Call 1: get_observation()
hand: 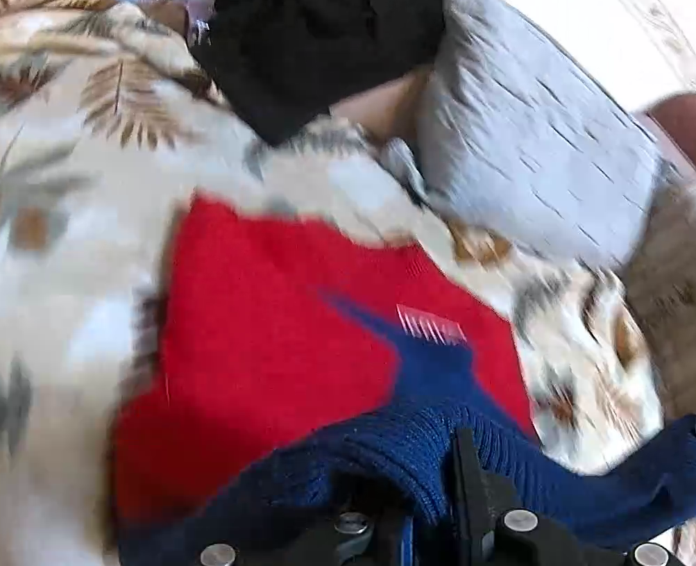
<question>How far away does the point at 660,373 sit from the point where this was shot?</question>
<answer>65.9 cm or so.</answer>
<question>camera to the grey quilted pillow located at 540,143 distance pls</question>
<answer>The camera is 57.2 cm from the grey quilted pillow located at 540,143.</answer>
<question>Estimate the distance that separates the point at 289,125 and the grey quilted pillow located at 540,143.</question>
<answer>Around 36.4 cm, point to point.</answer>
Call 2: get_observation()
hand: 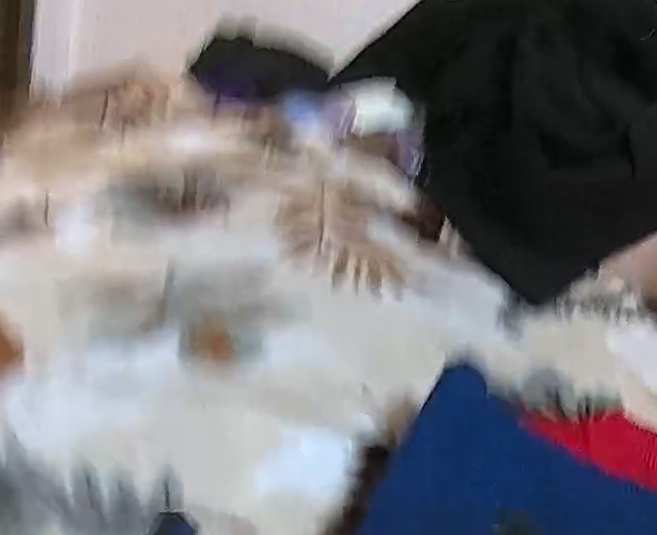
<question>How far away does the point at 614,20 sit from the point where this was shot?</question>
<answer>Maybe 68.1 cm.</answer>
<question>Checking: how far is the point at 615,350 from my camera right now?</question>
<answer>Roughly 47.7 cm.</answer>
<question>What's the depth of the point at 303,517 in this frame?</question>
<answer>The depth is 25.5 cm.</answer>
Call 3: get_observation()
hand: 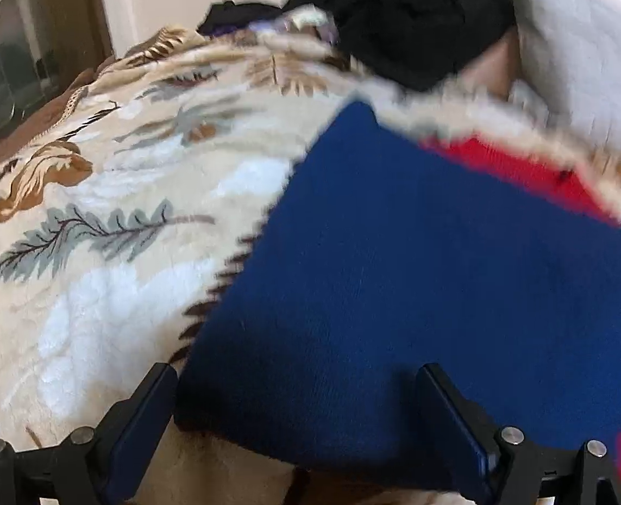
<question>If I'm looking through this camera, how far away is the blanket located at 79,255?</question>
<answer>Approximately 17.3 cm.</answer>
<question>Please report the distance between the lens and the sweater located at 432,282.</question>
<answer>The depth is 15.3 cm.</answer>
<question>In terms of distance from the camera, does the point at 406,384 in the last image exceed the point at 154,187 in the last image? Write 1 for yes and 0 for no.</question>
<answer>0</answer>
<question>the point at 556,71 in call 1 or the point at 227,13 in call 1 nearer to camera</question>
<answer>the point at 227,13 in call 1</answer>
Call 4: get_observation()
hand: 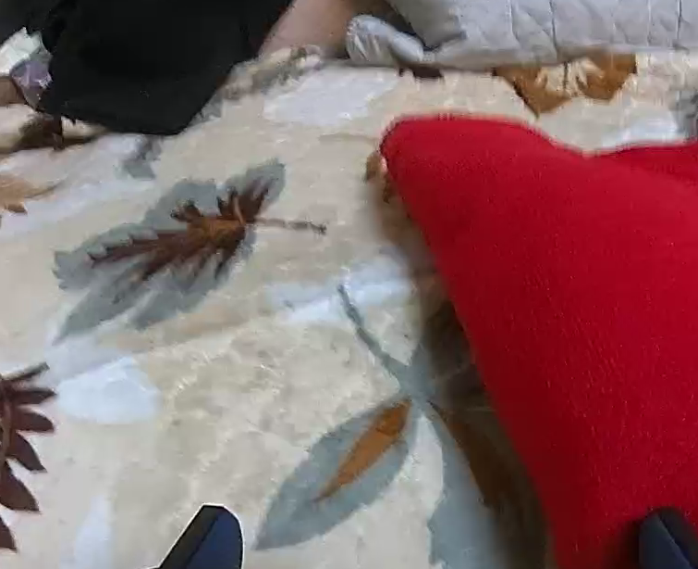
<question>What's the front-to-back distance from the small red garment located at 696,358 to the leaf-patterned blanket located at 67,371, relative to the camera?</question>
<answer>Around 11.3 cm deeper.</answer>
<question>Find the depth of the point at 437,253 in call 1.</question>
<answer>Estimated at 51.9 cm.</answer>
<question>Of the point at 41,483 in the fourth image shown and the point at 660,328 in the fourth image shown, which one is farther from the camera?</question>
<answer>The point at 41,483 in the fourth image shown, I'd say.</answer>
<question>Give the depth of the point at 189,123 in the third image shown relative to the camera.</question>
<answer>Roughly 31.6 cm from the viewpoint.</answer>
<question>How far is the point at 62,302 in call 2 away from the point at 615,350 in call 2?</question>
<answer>Close to 43.8 cm.</answer>
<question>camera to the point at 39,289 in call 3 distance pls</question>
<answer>16.0 cm or so.</answer>
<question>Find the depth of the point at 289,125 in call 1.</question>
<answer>50.0 cm from the camera.</answer>
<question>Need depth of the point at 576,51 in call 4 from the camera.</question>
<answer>Somewhere near 40.5 cm.</answer>
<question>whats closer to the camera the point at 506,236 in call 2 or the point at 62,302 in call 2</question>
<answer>the point at 62,302 in call 2</answer>
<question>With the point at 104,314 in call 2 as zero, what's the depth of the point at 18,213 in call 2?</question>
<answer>9.8 cm behind.</answer>
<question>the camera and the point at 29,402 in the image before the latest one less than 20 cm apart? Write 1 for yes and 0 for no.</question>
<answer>1</answer>
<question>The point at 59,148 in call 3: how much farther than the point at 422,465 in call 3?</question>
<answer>Roughly 16.8 cm.</answer>
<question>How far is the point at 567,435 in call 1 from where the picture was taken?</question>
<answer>Maybe 44.4 cm.</answer>
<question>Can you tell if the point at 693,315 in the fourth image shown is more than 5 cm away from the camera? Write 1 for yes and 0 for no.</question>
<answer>1</answer>
